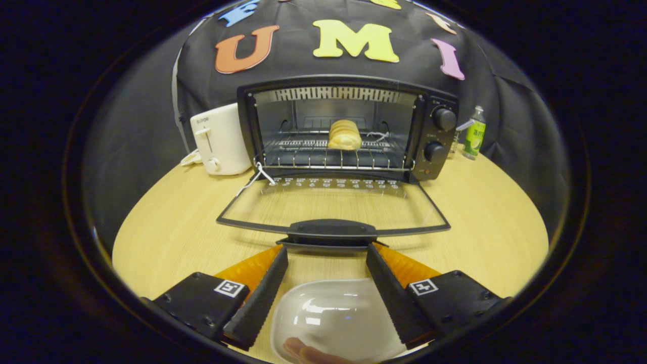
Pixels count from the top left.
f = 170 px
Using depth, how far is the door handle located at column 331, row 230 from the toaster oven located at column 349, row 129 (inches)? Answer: 6.6 in
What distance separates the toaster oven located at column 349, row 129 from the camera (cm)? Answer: 22.5 cm
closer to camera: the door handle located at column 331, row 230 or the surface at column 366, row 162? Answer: the door handle located at column 331, row 230
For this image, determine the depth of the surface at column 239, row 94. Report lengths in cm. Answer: 17.1 cm
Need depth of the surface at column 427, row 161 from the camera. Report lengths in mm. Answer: 215 mm
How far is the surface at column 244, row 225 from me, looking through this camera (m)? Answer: 0.139 m
